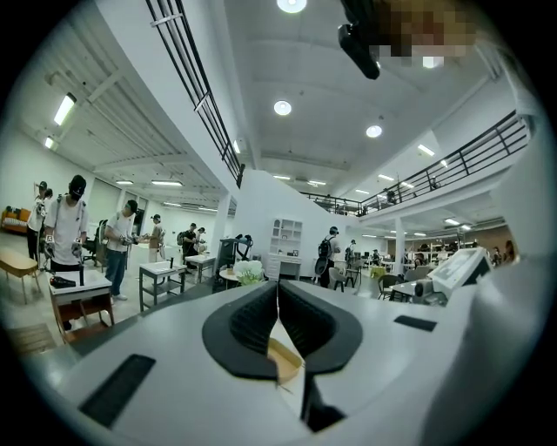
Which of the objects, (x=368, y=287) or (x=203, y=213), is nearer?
(x=368, y=287)

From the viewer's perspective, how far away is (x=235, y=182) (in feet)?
12.890

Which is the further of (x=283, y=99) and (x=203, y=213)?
(x=203, y=213)

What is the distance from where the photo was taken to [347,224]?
5279 mm

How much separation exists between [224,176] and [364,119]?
17.081 feet

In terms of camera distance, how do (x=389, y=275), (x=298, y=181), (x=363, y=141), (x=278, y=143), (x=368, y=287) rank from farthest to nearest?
1. (x=298, y=181)
2. (x=278, y=143)
3. (x=363, y=141)
4. (x=368, y=287)
5. (x=389, y=275)

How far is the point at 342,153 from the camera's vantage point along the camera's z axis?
18.424 ft

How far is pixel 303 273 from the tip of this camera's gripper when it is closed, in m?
4.280

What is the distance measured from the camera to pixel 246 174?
14.747 feet

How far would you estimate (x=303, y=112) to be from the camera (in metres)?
3.955

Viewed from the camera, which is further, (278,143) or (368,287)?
(278,143)

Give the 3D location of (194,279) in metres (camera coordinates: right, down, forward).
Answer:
(-1.955, 1.452, 2.671)

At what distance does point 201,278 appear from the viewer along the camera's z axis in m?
2.570

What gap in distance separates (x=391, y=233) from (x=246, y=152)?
26.873ft

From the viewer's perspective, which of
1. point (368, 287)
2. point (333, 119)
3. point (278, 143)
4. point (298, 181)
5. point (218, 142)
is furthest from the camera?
point (298, 181)

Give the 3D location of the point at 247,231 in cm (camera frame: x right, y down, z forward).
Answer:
(-91.2, 40.2, 408.7)

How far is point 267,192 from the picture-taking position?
4.379 metres

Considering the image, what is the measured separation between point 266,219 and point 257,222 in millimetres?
327

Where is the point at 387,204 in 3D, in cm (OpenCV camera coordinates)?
(482.1, -62.1, 464.5)

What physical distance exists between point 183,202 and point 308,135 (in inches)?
237.83

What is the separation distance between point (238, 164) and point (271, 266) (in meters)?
3.598

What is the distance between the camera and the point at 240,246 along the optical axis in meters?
2.930

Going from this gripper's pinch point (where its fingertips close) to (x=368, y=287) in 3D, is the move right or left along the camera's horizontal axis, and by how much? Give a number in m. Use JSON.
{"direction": "right", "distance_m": 2.906}

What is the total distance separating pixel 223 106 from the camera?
2.615 meters

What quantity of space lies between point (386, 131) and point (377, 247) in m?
5.008

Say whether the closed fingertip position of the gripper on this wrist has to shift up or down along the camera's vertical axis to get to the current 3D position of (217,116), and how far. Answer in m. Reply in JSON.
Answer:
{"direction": "up", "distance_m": 2.329}

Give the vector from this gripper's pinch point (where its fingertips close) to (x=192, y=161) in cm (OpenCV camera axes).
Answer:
(-157.4, -112.5, 199.1)
